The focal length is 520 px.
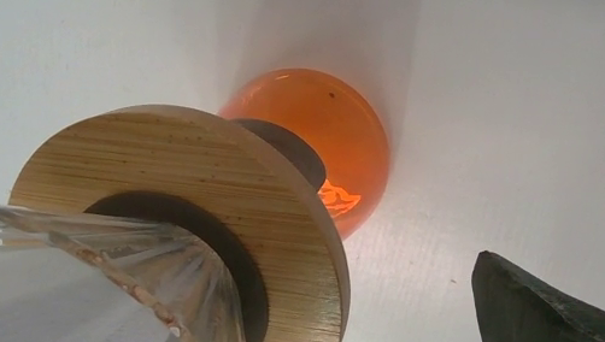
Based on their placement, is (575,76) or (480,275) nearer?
(480,275)

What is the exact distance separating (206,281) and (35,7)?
24.1cm

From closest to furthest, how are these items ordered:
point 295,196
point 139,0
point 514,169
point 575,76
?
point 295,196 → point 575,76 → point 514,169 → point 139,0

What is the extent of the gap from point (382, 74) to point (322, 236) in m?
0.144

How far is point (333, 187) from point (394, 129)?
4.2cm

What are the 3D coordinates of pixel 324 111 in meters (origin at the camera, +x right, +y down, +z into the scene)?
(0.011, -0.028, 0.246)

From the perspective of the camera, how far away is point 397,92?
0.817 feet

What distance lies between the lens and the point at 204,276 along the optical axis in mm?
112

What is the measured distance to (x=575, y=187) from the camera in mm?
239

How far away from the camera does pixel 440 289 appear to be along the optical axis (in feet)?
0.903

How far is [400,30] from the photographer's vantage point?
0.788 feet

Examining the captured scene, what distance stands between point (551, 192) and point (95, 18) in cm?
24.6

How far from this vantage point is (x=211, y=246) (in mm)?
131

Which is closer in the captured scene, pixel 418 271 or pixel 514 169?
pixel 514 169

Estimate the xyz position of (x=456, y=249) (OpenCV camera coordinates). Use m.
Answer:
(0.081, 0.041, 0.266)

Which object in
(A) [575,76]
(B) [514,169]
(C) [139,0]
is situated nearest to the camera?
(A) [575,76]

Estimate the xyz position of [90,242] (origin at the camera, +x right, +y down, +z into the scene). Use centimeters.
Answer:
(-3.5, 1.2, 8.9)

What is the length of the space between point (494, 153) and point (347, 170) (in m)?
0.071

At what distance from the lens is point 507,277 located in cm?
11.5

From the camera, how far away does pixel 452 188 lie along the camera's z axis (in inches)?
10.08

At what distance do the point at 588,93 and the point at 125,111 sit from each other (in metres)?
0.197

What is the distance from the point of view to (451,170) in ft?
0.832

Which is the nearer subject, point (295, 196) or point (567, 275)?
point (295, 196)
